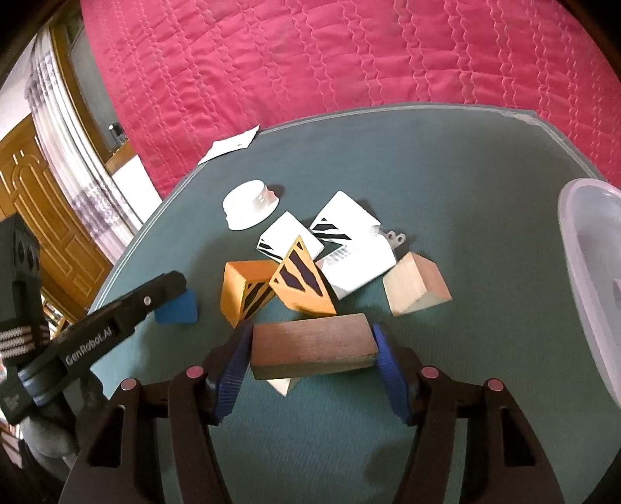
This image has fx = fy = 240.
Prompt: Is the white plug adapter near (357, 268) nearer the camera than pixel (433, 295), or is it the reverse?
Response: pixel (433, 295)

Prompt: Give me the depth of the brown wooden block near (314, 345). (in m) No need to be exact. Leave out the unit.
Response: 0.11

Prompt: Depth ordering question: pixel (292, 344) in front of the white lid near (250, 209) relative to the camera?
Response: yes

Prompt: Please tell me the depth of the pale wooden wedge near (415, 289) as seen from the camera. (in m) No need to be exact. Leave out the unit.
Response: 0.12

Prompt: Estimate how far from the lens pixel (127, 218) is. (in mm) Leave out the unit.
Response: 1452

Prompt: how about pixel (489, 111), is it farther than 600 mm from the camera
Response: no

